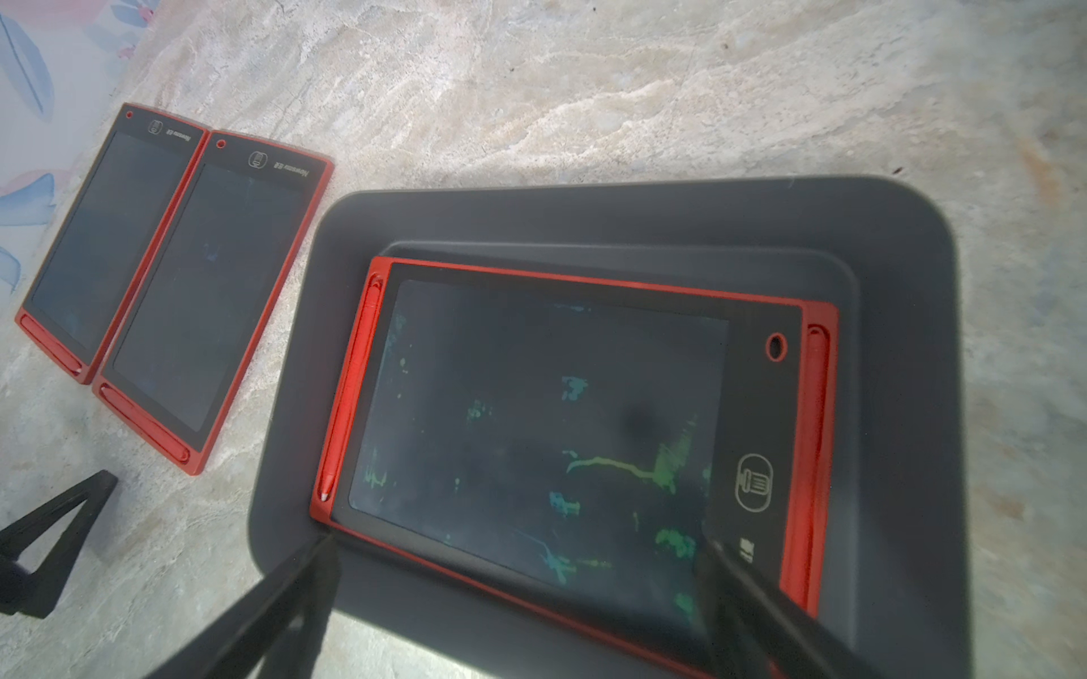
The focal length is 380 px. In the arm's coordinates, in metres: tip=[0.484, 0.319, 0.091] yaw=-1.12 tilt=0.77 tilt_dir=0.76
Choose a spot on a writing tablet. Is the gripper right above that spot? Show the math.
Writing tablet: pixel (183, 347)
Spot straight below the gripper: (573, 509)
Gap right in the image ≈ -0.300 m
Gap up in the image ≈ 0.093 m
Image right, in the arm's axes = (cos(yaw), sin(yaw)) = (cos(-1.12), sin(-1.12)) = (0.436, -0.900)
Image up, in the arm's axes = (-sin(yaw), cos(yaw)) = (0.900, 0.436)
Move = gap right * image right + gap up * image up = -0.300 * (0.436, -0.900) + 0.093 * (0.900, 0.436) = (-0.047, 0.311) m
New position = tip + move = (0.484, 0.319) + (-0.047, 0.311) = (0.437, 0.630) m
Length of the move = sqrt((-0.047)^2 + 0.311^2) = 0.315 m
Lined up (within 0.02 m)? 0.315 >= 0.02, so no
